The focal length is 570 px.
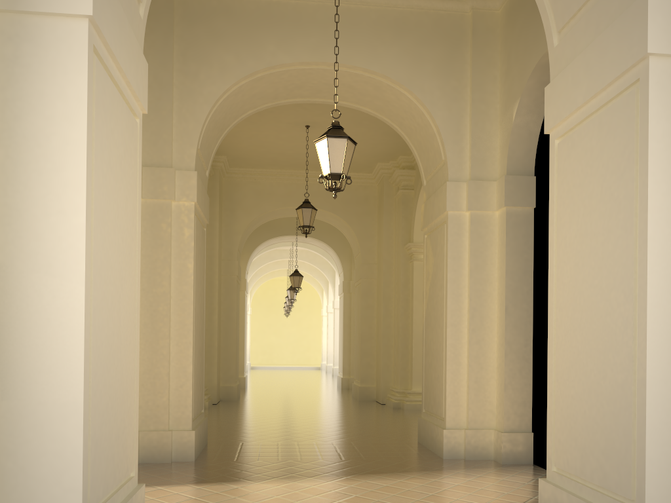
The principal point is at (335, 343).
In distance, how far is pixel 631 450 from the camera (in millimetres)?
3969

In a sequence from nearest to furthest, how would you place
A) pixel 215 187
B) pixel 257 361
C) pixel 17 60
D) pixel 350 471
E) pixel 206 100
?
1. pixel 17 60
2. pixel 350 471
3. pixel 206 100
4. pixel 215 187
5. pixel 257 361

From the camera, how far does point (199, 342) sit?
8.63m

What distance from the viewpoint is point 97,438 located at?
12.3 ft

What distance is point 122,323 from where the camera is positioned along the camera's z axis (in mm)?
4293

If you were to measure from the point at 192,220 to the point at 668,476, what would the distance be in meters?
6.41

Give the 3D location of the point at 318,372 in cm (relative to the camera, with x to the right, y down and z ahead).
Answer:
(-99, 174, 3404)

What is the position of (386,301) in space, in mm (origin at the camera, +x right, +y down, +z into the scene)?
(1399, -1141, 15811)

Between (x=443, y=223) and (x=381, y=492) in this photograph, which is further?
(x=443, y=223)

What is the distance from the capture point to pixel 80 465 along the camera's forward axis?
11.3 feet

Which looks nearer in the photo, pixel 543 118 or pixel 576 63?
pixel 576 63

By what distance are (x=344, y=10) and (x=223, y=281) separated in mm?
9332

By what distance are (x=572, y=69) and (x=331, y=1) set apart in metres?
4.68

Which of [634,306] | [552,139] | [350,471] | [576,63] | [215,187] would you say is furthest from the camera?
[215,187]

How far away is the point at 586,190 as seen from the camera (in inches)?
181

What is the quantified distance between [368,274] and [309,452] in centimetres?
903

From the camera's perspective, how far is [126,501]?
14.2ft

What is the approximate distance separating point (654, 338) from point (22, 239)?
4053 mm

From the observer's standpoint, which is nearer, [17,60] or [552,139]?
[17,60]

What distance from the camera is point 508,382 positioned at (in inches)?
314

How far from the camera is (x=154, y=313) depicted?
7.78 metres

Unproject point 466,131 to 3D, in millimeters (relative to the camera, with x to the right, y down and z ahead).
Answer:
(1899, -3077, 8336)

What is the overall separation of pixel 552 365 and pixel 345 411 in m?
9.17
